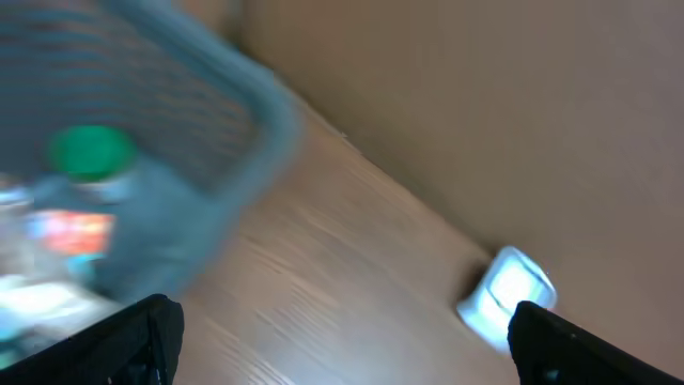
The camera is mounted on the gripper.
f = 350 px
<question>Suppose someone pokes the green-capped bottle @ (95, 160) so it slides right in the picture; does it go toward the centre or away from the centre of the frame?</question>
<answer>toward the centre</answer>
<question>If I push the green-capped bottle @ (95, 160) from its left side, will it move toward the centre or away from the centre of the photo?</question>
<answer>toward the centre</answer>
